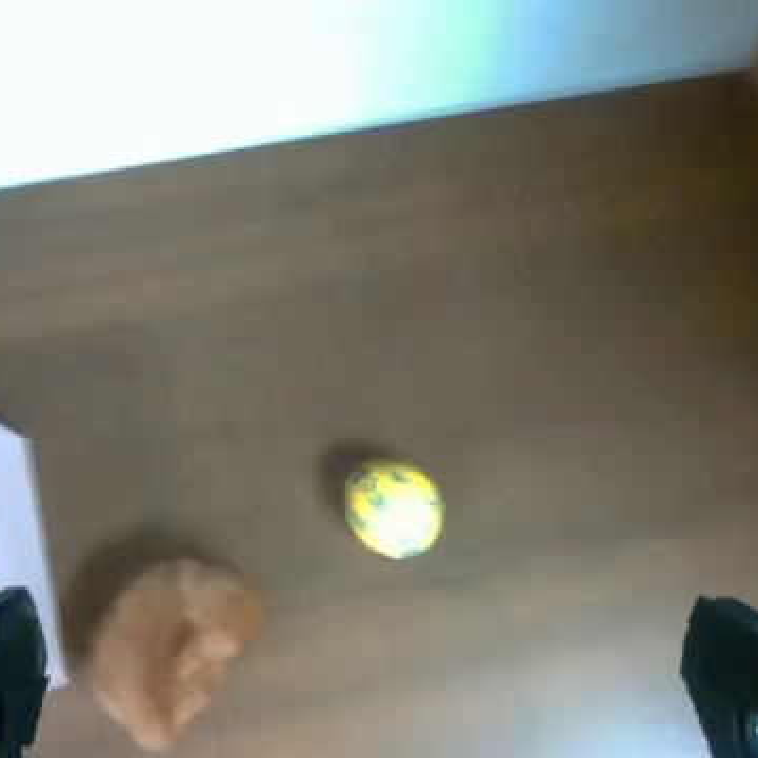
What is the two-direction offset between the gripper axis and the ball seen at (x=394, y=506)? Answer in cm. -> right 1.3cm; down 20.3cm
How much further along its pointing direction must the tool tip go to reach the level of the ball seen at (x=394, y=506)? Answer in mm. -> 317mm
